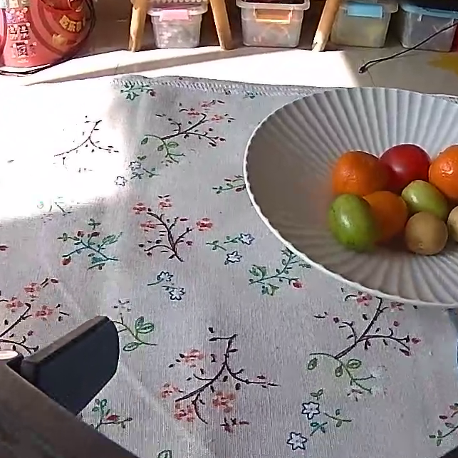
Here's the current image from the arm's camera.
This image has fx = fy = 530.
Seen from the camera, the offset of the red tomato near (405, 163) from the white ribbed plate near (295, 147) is 7 centimetres to the right, 1 centimetre down and 1 centimetre back.
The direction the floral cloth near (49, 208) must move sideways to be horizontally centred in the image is right.
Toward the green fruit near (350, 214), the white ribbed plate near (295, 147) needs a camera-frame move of 3 centimetres to the right, 4 centimetres down and 7 centimetres back.
